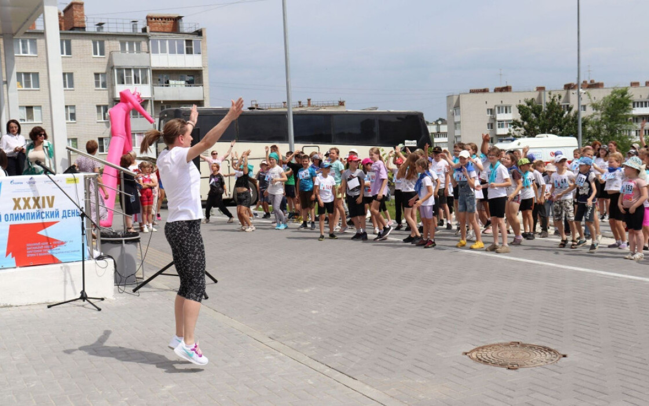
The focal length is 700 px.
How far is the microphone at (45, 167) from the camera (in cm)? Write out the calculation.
Opposite edges: (34, 159), (55, 174)
Real size across the view ≈ 27.4 cm
Size in pixels = √((55 - 34)² + (174 - 159)²) = 26 px
Depth = focal length × real size / size in pixels = 700 × 27.4 / 26 = 737.7 cm
